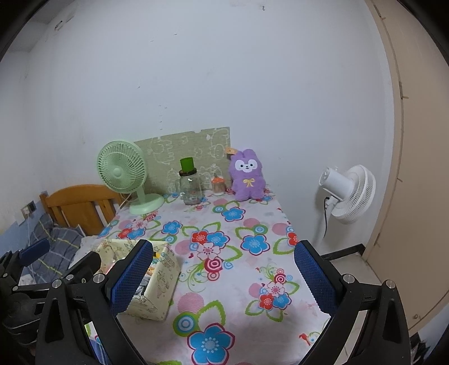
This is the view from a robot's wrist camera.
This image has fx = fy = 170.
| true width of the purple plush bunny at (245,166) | 12.3 cm |
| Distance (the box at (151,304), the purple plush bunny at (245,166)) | 58.4 cm |
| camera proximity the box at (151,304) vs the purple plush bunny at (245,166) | the box |
